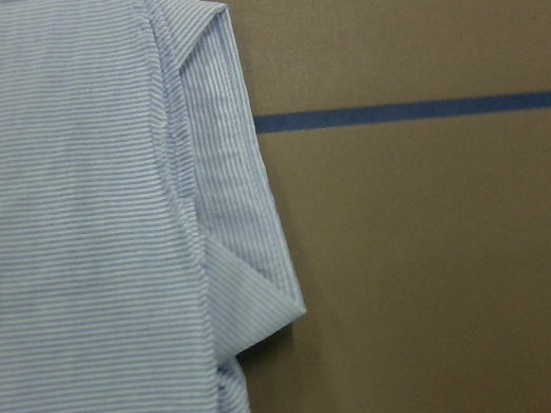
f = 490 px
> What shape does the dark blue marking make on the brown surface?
It is a straight, narrow band.
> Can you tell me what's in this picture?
A piece of light blue and white striped fabric, folded along one edge, lies on a brown surface that has a dark blue stripe across it.
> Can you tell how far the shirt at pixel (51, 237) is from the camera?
20.7 centimeters.
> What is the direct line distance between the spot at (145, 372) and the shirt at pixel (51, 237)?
7.0 centimeters.
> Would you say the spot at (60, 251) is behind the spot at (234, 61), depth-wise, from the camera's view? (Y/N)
N.
